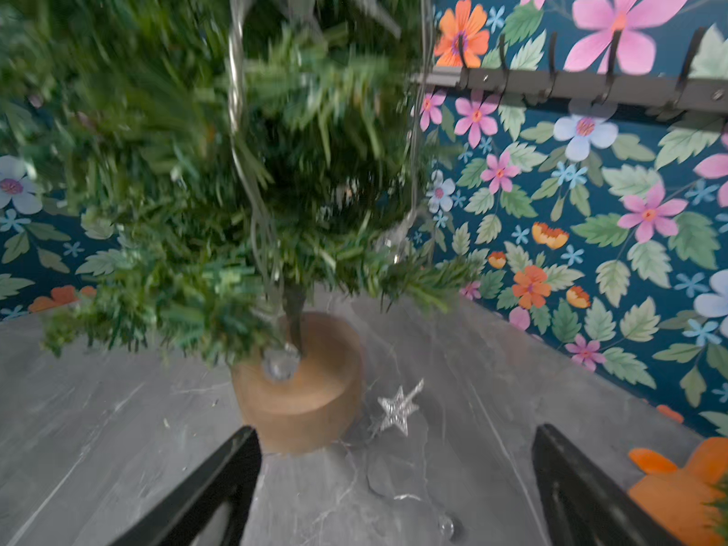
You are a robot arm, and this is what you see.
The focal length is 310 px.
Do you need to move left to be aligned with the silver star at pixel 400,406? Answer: no
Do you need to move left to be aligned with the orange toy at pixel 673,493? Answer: no
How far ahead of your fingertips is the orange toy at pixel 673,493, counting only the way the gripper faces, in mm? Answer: 115 millimetres
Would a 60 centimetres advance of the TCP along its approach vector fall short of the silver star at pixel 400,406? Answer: no
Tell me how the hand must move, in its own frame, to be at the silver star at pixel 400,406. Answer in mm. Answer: 14 millimetres right, 272 millimetres down, 245 millimetres forward
